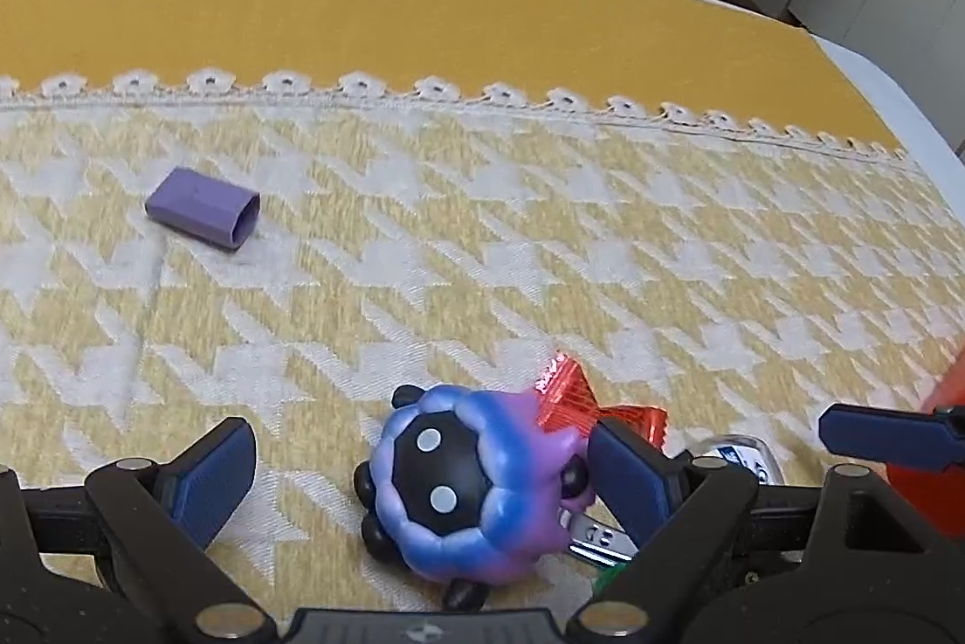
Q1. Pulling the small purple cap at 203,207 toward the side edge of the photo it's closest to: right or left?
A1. Left.

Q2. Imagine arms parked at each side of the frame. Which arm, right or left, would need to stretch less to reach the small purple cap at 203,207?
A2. Left.

